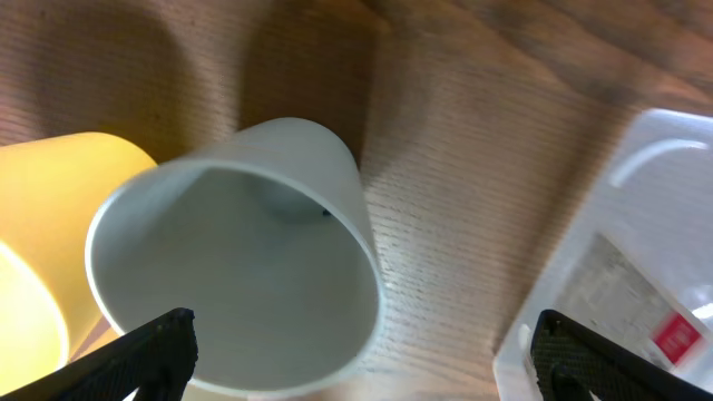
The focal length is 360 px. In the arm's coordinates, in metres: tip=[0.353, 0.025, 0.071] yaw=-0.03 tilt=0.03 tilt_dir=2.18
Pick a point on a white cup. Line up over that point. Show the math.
White cup: at (231, 237)
Spot straight below the gripper: (359, 300)
Error right in the picture ≈ -0.052 m
Error up in the picture ≈ -0.004 m
Picture right, in the arm's axes = (cos(yaw), sin(yaw)) = (cos(-0.03), sin(-0.03)) = (1.000, -0.030)
Picture up, in the arm's axes = (-sin(yaw), cos(yaw)) = (0.030, 1.000)
Move = error right * picture right + error up * picture up = -0.052 * (1.000, -0.030) + (-0.004) * (0.030, 1.000) = (-0.052, -0.002) m
Target = tip + move = (0.353, 0.025) + (-0.052, -0.002) = (0.301, 0.023) m
Length of the move = sqrt((-0.052)^2 + (-0.002)^2) = 0.052 m
Lined up before moving (within 0.02 m)? 0.052 >= 0.02, so no
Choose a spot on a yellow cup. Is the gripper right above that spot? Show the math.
Yellow cup: at (62, 172)
Spot straight below the gripper: (359, 300)
Error right in the picture ≈ -0.097 m
Error up in the picture ≈ 0.030 m
Picture right, in the arm's axes = (cos(yaw), sin(yaw)) = (cos(-0.03), sin(-0.03)) = (1.000, -0.030)
Picture up, in the arm's axes = (-sin(yaw), cos(yaw)) = (0.030, 1.000)
Move = error right * picture right + error up * picture up = -0.097 * (1.000, -0.030) + 0.030 * (0.030, 1.000) = (-0.096, 0.033) m
Target = tip + move = (0.353, 0.025) + (-0.096, 0.033) = (0.257, 0.058) m
Length of the move = sqrt((-0.096)^2 + 0.033^2) = 0.102 m
Lined up (within 0.02 m)? 0.102 >= 0.02, so no
